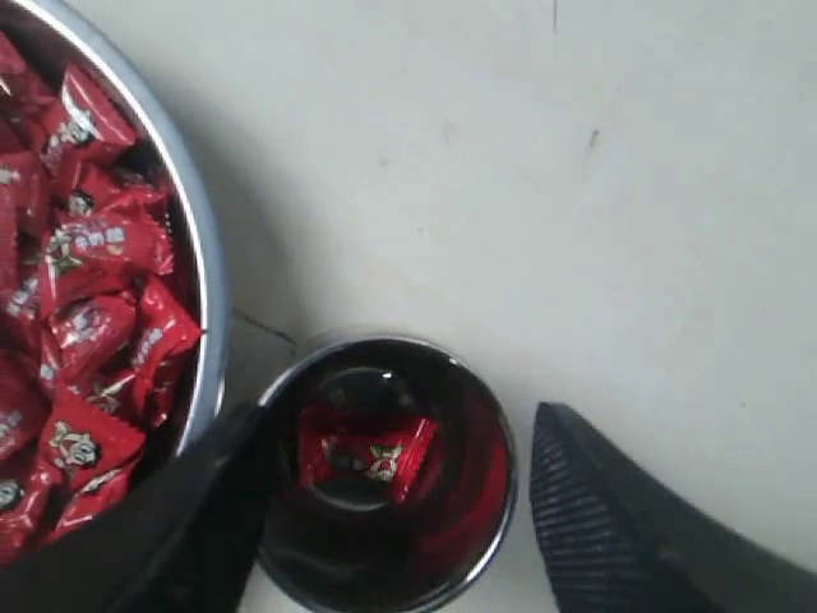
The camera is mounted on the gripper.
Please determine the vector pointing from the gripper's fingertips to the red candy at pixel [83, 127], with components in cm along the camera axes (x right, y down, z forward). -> (-10.1, -8.0, 8.0)
